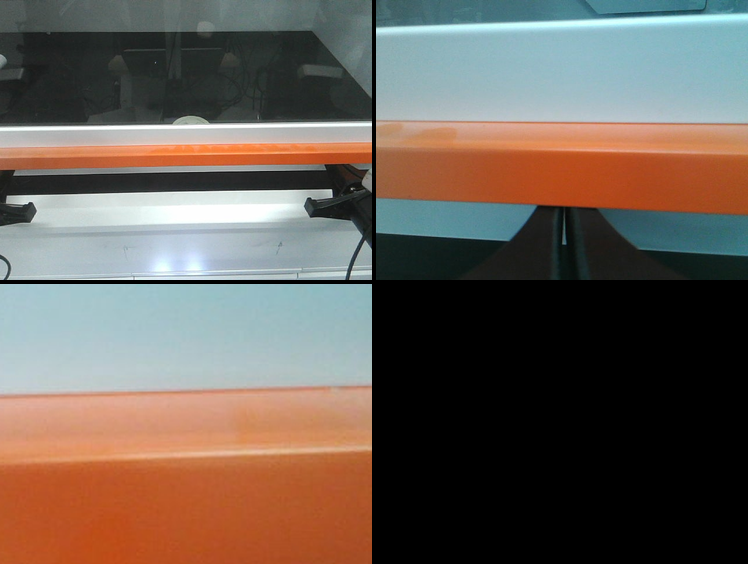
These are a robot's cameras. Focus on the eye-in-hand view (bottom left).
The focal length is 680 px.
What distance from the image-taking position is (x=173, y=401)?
0.112m

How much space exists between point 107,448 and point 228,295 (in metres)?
0.036

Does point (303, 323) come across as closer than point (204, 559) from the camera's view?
No

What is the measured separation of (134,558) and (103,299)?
41 millimetres

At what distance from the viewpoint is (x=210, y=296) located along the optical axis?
0.361 ft

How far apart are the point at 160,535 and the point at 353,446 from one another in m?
0.029

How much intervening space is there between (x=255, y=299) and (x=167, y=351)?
0.016 m

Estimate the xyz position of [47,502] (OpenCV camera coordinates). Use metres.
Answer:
(-0.018, 0.010, 0.087)

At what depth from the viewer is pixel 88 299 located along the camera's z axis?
0.346ft

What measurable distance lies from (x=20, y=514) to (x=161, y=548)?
0.064ft

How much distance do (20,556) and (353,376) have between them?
0.218ft

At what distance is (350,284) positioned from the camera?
0.376 feet

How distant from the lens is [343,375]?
0.401 feet

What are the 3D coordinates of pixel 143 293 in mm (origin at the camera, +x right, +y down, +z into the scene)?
(-7, -21, 107)

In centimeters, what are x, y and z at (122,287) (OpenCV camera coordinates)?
(-1.0, -2.1, 10.6)

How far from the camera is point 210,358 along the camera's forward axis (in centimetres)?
11.5

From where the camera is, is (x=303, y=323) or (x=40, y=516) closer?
(x=40, y=516)

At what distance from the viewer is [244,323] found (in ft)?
0.373

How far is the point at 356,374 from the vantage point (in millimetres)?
123

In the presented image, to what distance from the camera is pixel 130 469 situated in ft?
0.293
